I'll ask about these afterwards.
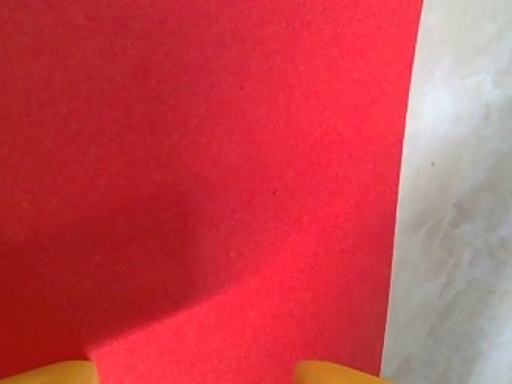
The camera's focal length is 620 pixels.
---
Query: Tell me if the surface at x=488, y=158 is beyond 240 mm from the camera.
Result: no
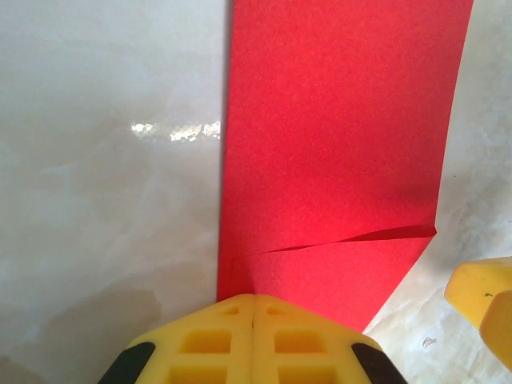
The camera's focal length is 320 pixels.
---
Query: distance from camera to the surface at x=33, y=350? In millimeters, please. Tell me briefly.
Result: Approximately 67 mm.
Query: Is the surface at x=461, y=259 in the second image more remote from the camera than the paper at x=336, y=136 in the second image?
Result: yes
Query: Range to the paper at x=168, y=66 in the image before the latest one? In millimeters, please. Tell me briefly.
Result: Roughly 83 mm from the viewpoint.
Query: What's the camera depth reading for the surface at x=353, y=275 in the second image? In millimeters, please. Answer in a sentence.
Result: I'd estimate 115 mm.
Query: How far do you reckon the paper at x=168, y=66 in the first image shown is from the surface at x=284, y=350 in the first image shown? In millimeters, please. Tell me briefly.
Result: Approximately 68 mm.
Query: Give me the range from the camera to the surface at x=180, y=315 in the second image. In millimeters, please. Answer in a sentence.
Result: That's 84 mm.
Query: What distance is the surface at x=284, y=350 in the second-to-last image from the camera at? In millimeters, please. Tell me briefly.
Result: Around 127 mm.
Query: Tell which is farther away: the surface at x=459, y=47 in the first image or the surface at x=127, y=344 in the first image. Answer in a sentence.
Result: The surface at x=459, y=47 in the first image is farther.
